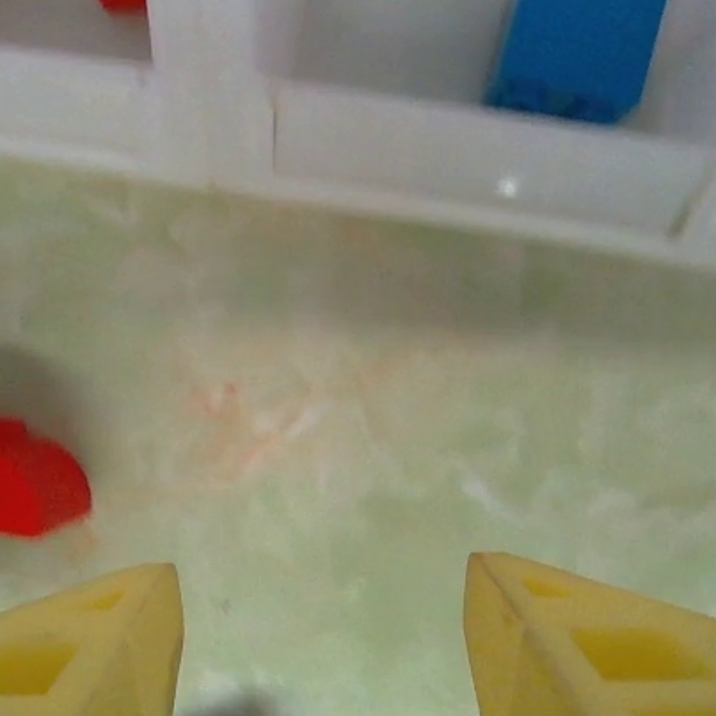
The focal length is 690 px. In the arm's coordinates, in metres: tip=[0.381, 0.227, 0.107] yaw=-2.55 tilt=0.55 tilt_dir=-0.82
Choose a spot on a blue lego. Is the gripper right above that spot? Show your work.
Blue lego: at (581, 34)
Spot straight below the gripper: (355, 494)
Gap right in the picture ≈ 0.056 m
Gap up in the picture ≈ 0.105 m
Picture right, in the arm's axes = (cos(yaw), sin(yaw)) = (cos(-2.55), sin(-2.55)) = (-0.830, -0.558)
Picture up, in the arm's axes = (-sin(yaw), cos(yaw)) = (0.558, -0.830)
Move = gap right × picture right + gap up × picture up = 0.056 × (-0.830, -0.558) + 0.105 × (0.558, -0.830) = (0.012, -0.118) m
Target = tip + move = (0.381, 0.227) + (0.012, -0.118) = (0.393, 0.109) m
Distance to move = √(0.012² + (-0.118)²) = 0.119 m
Lined up (within 0.02 m)? 0.119 ≥ 0.02, so no
